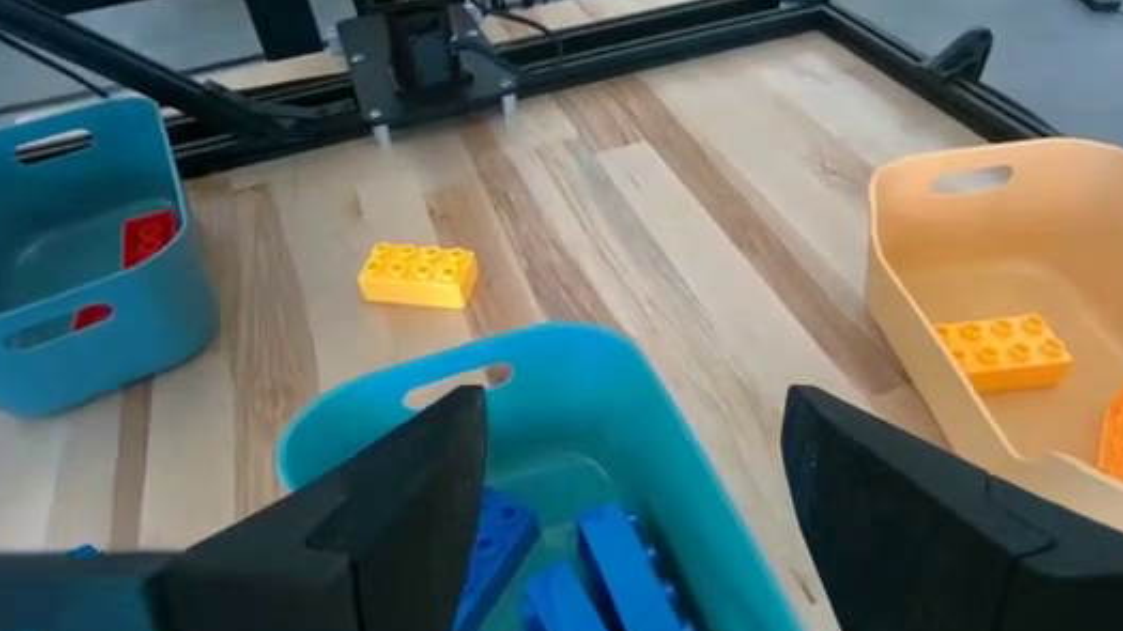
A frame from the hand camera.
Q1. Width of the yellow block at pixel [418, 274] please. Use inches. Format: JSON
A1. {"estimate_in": 1.5}

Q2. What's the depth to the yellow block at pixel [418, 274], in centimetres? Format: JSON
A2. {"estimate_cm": 40.6}

